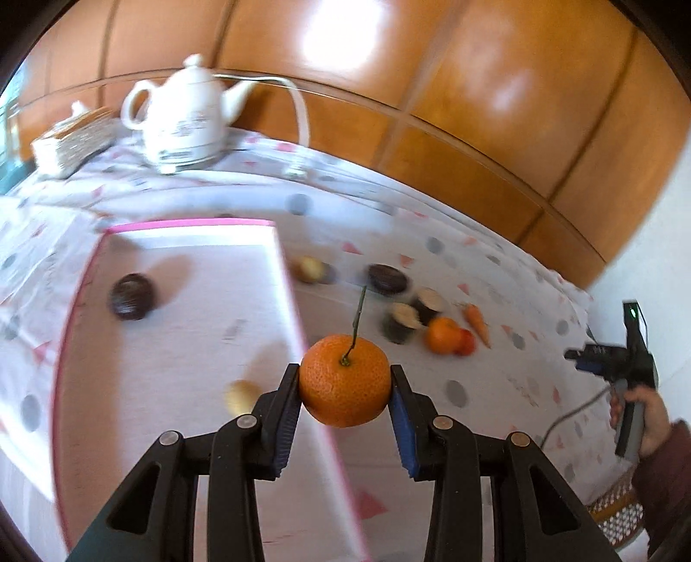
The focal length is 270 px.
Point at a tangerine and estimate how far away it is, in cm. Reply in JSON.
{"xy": [344, 381], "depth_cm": 9.5}
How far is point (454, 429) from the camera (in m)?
0.07
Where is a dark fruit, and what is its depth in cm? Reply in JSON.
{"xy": [132, 296], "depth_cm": 16.0}
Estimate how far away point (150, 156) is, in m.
0.30
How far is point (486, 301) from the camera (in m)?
0.38
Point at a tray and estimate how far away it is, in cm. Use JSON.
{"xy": [293, 322], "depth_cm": 19.3}
